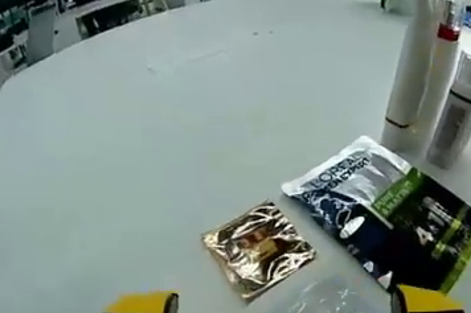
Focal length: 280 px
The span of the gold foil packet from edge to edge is 63mm.
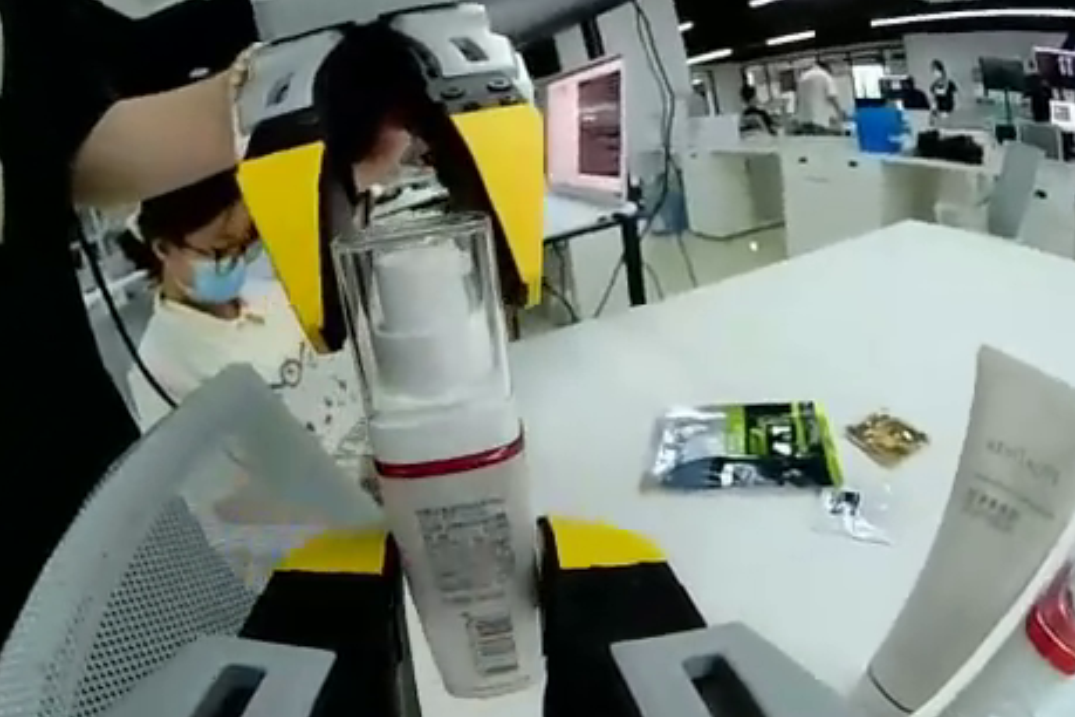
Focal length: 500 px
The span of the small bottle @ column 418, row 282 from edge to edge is 25mm.
